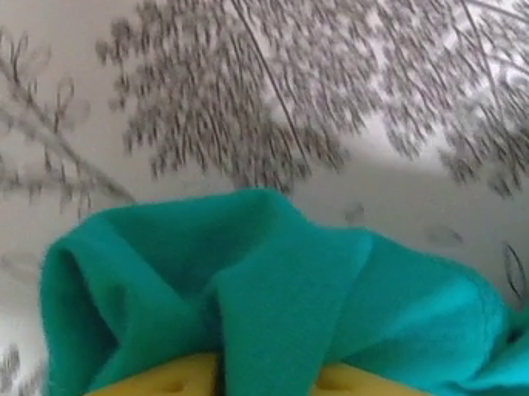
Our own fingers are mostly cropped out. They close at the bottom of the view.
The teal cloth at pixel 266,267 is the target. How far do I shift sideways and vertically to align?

right 0.1 in and up 0.7 in

